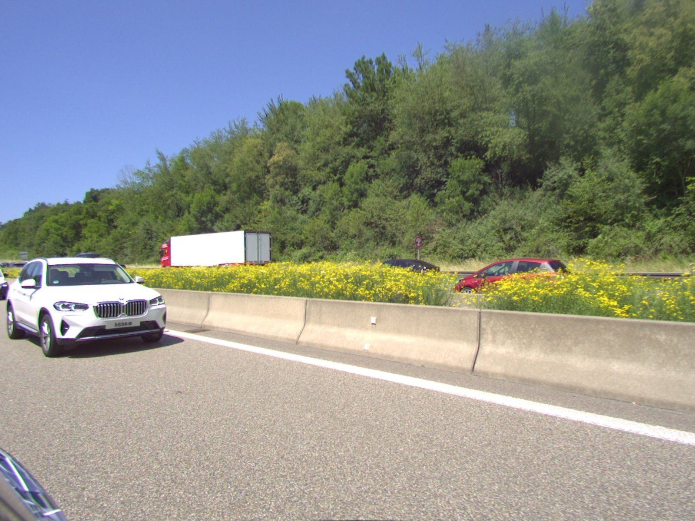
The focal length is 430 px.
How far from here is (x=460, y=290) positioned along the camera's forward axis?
6.92 meters

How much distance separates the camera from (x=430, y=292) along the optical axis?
23.5 feet

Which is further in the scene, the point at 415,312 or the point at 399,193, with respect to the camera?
the point at 399,193

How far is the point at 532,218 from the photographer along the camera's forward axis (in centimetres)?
3240

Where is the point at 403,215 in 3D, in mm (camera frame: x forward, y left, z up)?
(45670, -5902, 4600)

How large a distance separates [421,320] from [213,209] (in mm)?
71142

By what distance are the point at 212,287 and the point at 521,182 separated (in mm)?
40284

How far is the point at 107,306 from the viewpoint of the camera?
8670 millimetres

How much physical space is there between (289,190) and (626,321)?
60036 mm

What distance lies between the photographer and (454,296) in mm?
7197

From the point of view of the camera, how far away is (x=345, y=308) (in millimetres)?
7354

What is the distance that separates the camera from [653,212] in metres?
29.4

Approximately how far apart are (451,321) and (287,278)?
461cm

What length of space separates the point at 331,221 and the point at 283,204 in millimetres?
11713

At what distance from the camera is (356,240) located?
155ft

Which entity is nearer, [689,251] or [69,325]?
[69,325]

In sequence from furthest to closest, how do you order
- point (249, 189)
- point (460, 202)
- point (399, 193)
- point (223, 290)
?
point (249, 189)
point (399, 193)
point (460, 202)
point (223, 290)

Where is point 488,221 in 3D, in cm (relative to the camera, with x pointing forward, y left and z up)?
(3813, -1254, 337)

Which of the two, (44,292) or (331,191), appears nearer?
(44,292)

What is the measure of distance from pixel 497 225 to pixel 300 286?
28.4m

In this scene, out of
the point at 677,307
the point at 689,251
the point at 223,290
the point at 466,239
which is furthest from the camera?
the point at 466,239

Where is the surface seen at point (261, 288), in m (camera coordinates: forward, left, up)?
(10.06, 1.98, -0.61)

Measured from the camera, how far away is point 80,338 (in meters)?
9.14
